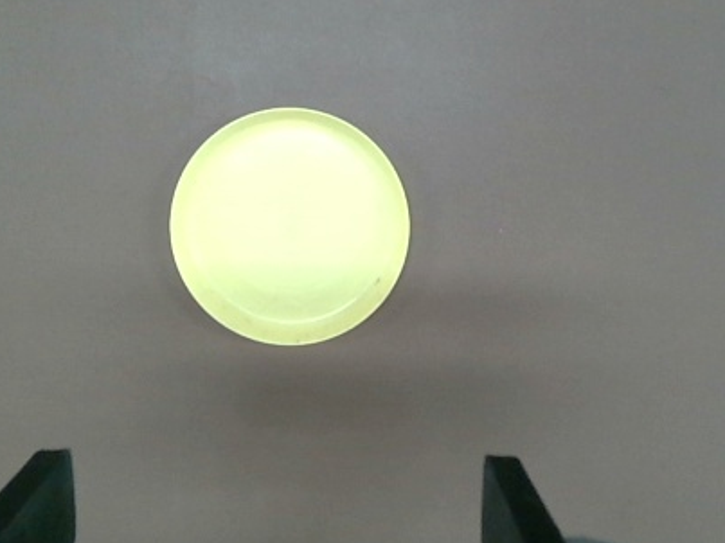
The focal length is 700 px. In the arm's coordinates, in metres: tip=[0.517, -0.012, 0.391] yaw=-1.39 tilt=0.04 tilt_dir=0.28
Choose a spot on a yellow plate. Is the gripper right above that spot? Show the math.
Yellow plate: at (292, 225)
Where the gripper would land: (314, 255)
Error right in the picture ~ -0.017 m
Error up in the picture ~ 0.023 m
Picture right, in the arm's axes = (cos(yaw), sin(yaw)) = (cos(-1.39), sin(-1.39)) = (0.180, -0.984)
Picture up, in the arm's axes = (-sin(yaw), cos(yaw)) = (0.984, 0.180)
Move = error right * picture right + error up * picture up = -0.017 * (0.180, -0.984) + 0.023 * (0.984, 0.180) = (0.020, 0.021) m
Goal = tip + move = (0.517, -0.012) + (0.020, 0.021) = (0.537, 0.009) m
Distance to move = sqrt(0.020**2 + 0.021**2) = 0.029 m
Lined up (within 0.02 m)? 0.029 >= 0.02, so no
